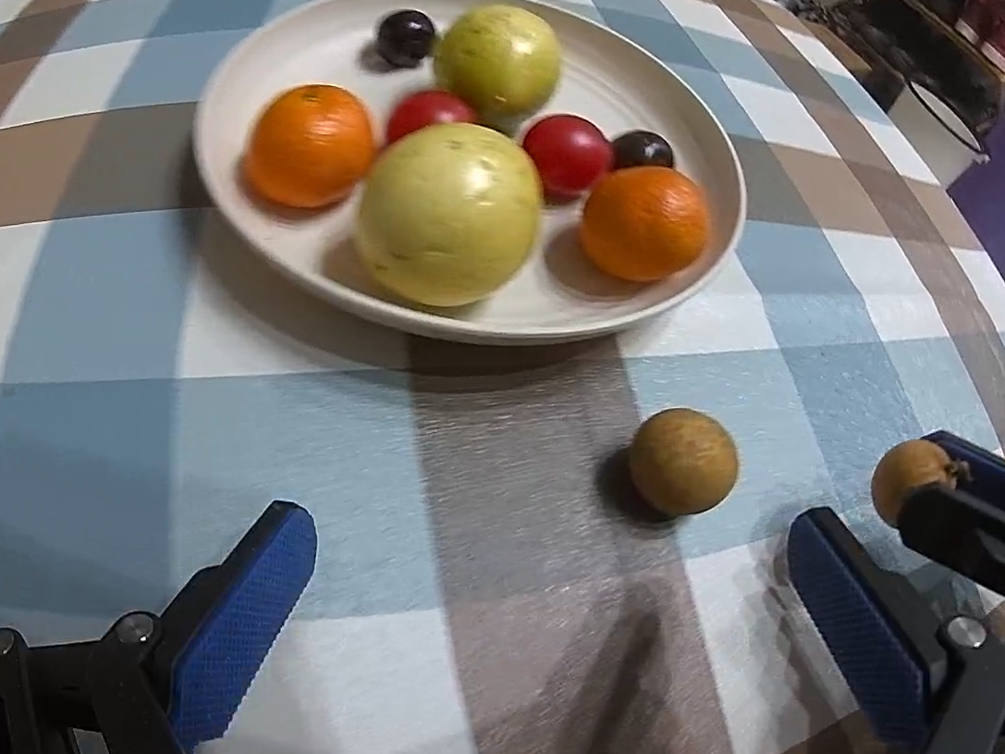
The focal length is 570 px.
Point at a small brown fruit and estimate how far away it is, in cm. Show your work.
Pixel: (681, 461)
Edges: (633, 486), (732, 437)
Span in the image = √((732 − 633)² + (486 − 437)²) = 110 px
Real span ≈ 2.8 cm
Depth = focal length × real span ÷ span in the image = 570 × 2.8 ÷ 110 = 14.5 cm
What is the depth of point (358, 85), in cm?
20.4
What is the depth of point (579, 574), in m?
0.134
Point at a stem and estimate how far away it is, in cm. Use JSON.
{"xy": [962, 471], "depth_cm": 12.5}
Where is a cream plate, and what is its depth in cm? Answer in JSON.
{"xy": [686, 105], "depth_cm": 22.8}
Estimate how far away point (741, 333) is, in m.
0.195
